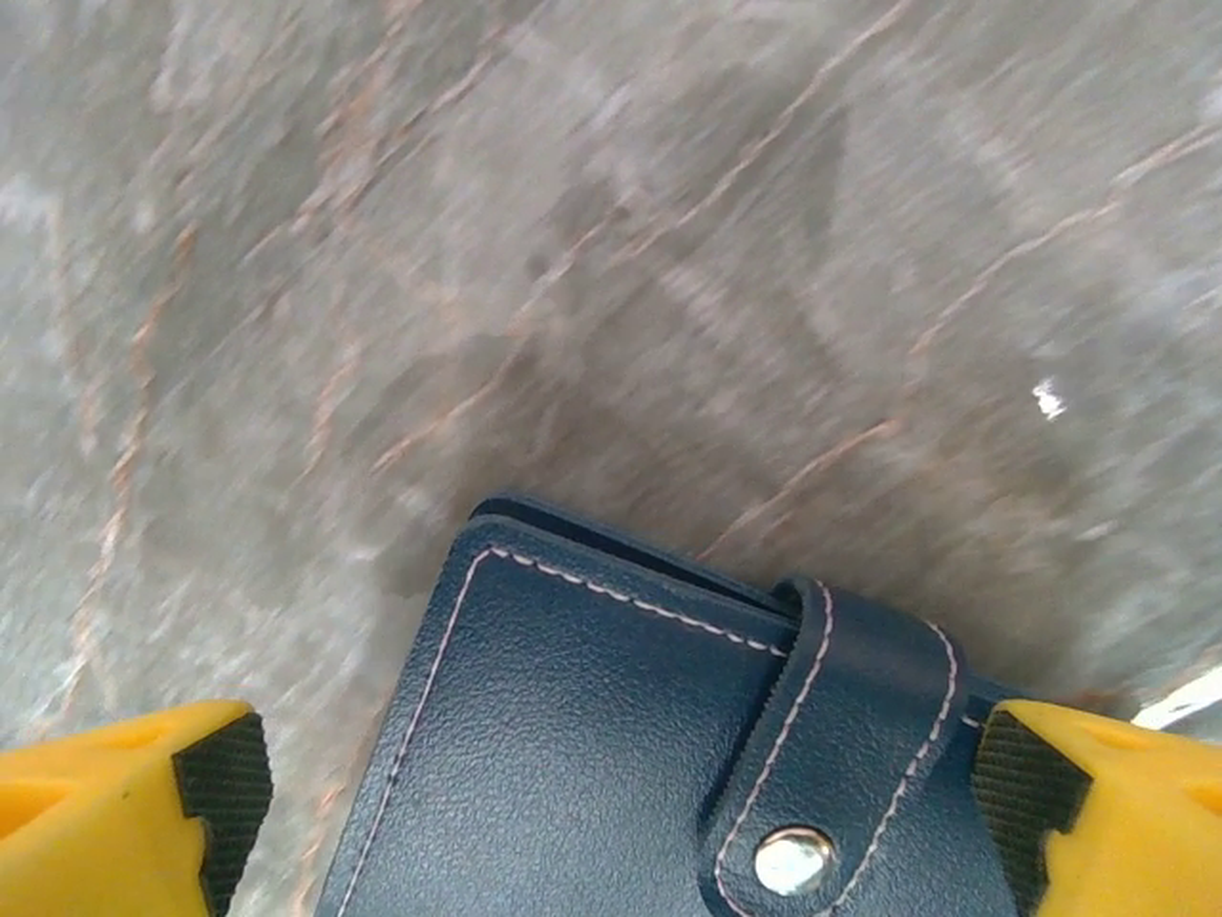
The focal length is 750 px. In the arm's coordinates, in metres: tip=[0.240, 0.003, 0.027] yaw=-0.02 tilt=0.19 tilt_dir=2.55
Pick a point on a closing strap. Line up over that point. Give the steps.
Closing strap: at (846, 744)
Spot straight below the gripper: (621, 733)
Gap right in the image ≈ 0.027 m
Gap up in the image ≈ 0.003 m
Image right, in the arm's axes = (cos(yaw), sin(yaw)) = (cos(-0.02), sin(-0.02)) = (1.000, -0.020)
Image up, in the arm's axes = (-sin(yaw), cos(yaw)) = (0.020, 1.000)
Move = gap right × image right + gap up × image up = 0.027 × (1.000, -0.020) + 0.003 × (0.020, 1.000) = (0.027, 0.002) m
Goal = tip + move = (0.240, 0.003) + (0.027, 0.002) = (0.267, 0.005) m
Length of the move = √(0.027² + 0.002²) = 0.027 m
Lined up before the move (within 0.02 m)? 0.027 ≥ 0.02, so no
